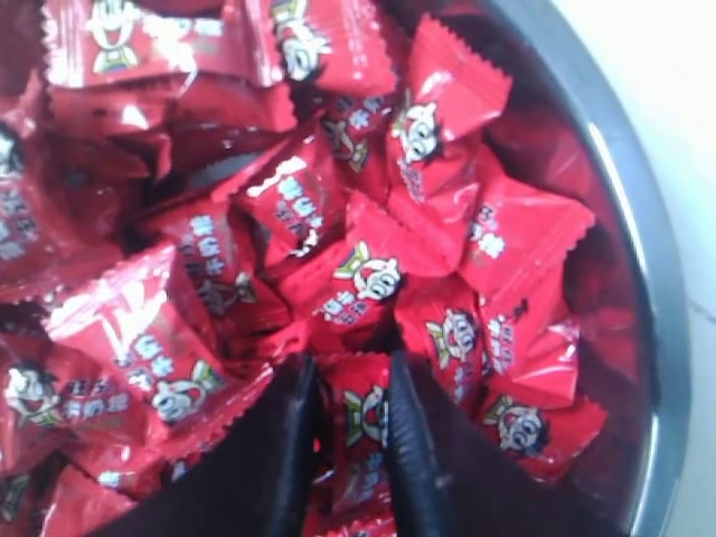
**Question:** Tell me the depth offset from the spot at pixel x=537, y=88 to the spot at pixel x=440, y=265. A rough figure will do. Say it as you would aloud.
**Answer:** Twenty-two millimetres

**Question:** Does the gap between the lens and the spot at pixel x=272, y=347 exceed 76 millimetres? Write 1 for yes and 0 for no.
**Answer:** 1

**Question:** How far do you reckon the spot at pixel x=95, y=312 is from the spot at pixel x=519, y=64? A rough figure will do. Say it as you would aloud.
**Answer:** Ninety-three millimetres

